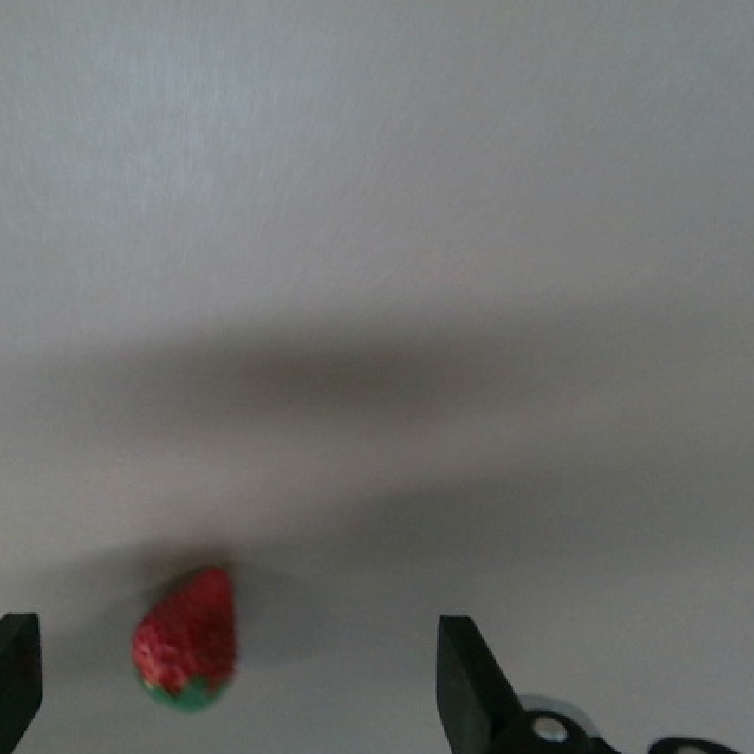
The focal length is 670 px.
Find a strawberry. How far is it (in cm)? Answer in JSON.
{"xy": [182, 645], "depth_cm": 17.9}
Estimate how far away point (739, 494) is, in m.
0.208
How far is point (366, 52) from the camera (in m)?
0.180
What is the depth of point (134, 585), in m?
0.207
